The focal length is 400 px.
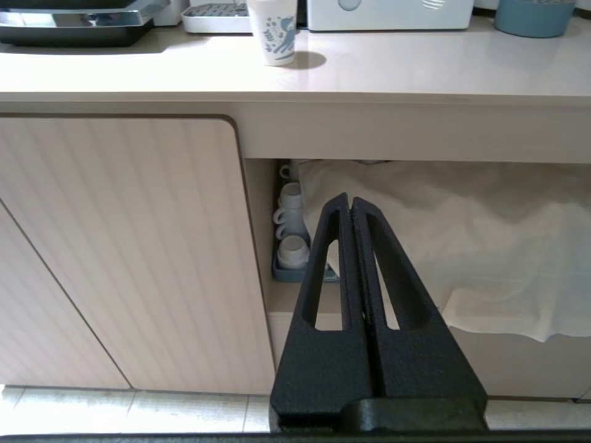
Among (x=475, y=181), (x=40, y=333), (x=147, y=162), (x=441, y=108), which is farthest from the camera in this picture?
(x=40, y=333)

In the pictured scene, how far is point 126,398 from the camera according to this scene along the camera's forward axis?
113.1 centimetres

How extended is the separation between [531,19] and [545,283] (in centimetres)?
49.4

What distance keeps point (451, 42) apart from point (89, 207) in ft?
2.12

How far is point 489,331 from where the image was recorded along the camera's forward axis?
810 millimetres

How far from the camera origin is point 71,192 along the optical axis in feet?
2.12

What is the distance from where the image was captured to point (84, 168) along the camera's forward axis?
0.61 meters

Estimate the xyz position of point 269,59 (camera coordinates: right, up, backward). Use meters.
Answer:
(-0.036, 0.230, -0.572)

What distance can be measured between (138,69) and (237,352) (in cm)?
63.7

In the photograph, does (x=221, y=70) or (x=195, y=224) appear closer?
(x=221, y=70)

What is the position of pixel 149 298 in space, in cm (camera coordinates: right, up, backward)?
(-29.3, -15.4, -81.7)

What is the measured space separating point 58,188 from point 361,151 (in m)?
0.47

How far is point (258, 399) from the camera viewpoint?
110.5 centimetres

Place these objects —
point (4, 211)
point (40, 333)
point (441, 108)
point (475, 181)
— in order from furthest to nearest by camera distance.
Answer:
point (40, 333) > point (475, 181) > point (4, 211) > point (441, 108)

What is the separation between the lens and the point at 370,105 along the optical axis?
0.52 metres

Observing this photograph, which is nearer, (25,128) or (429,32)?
(25,128)

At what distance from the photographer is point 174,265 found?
0.74 meters

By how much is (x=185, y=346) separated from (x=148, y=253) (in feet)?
1.02

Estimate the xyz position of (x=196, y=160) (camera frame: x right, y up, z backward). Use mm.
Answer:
(-142, 88, -584)

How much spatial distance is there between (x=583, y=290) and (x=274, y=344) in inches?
26.44

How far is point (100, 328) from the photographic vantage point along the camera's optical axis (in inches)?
35.90

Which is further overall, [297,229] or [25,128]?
[297,229]

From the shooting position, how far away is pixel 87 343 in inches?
37.92
